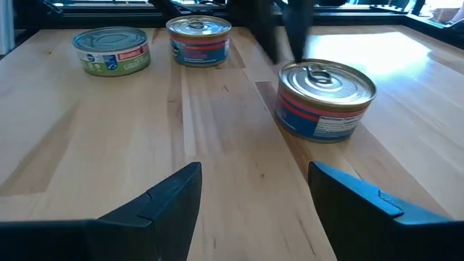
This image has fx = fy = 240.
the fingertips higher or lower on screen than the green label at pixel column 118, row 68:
lower
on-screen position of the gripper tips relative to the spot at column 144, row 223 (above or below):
above
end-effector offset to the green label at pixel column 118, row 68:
left: 0.153 m; up: 0.028 m; forward: 0.193 m
